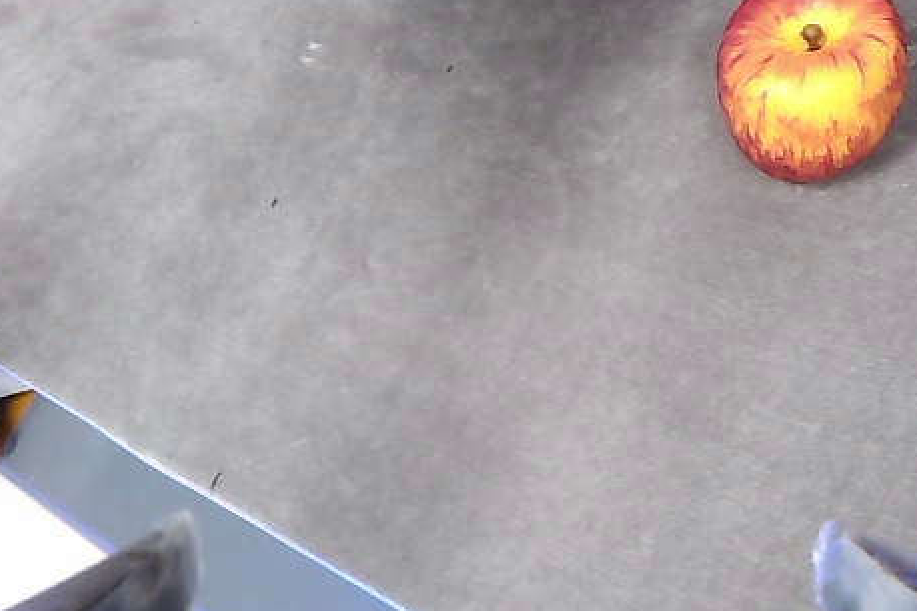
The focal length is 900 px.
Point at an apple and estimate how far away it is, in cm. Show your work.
Position in the image: (813, 75)
Edges: (715, 75), (909, 75)
Size in the image = 909 − 715 = 194 px
True size ≈ 6.9 cm
Depth = focal length × true size / size in the image = 900 × 6.9 / 194 = 32.0 cm
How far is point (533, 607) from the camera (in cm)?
36.1
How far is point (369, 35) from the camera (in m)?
0.525
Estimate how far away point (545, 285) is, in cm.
41.3
